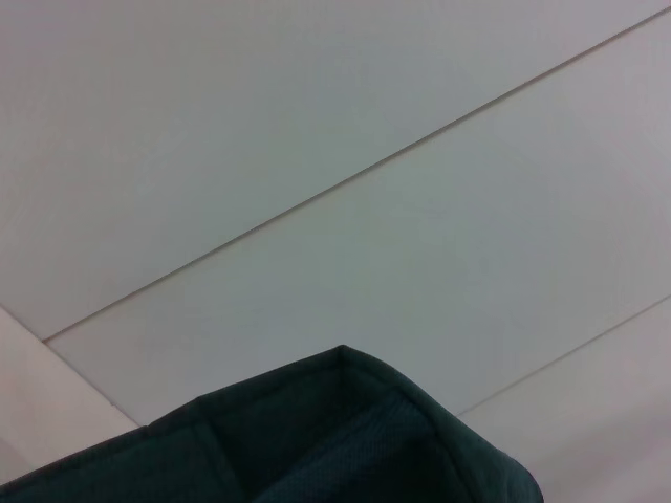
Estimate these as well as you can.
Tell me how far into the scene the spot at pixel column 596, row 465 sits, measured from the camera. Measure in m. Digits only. 0.982
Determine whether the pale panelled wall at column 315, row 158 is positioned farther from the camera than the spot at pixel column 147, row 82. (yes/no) Yes.
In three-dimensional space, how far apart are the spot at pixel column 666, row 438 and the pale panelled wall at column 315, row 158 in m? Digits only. 0.899
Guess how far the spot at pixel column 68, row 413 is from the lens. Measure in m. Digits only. 0.413
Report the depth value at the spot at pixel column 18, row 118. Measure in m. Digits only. 0.334
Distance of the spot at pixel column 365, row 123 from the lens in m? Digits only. 0.417
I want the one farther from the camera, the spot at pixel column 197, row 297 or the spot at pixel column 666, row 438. spot at pixel column 666, row 438
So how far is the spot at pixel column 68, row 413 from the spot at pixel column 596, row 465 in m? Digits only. 0.837
